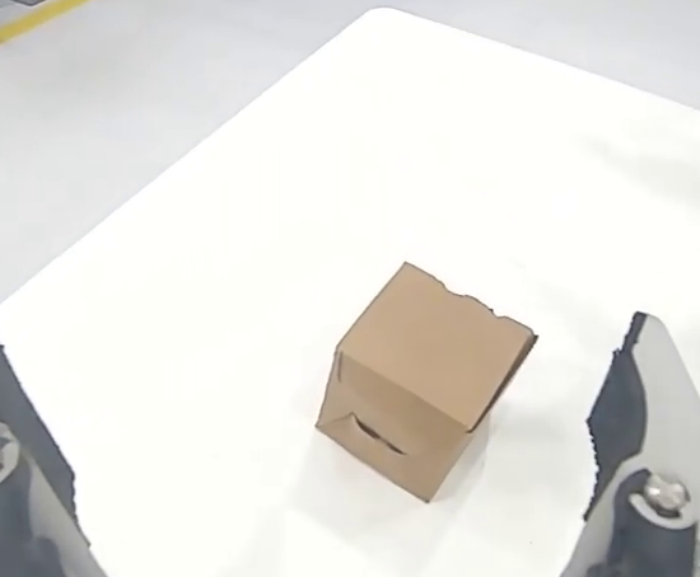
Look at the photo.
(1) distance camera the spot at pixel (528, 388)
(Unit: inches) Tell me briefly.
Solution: Maybe 15.9 inches.
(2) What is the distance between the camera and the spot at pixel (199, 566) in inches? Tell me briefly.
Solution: Estimated at 12.1 inches.
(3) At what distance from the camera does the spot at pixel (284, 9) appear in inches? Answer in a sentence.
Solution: Its depth is about 84.4 inches.
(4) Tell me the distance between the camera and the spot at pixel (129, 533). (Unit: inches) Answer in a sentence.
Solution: The depth is 12.4 inches.
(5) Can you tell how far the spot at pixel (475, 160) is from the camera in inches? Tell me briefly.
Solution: Looks like 22.2 inches.
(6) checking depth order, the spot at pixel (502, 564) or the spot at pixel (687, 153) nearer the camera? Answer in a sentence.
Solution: The spot at pixel (502, 564) is in front.
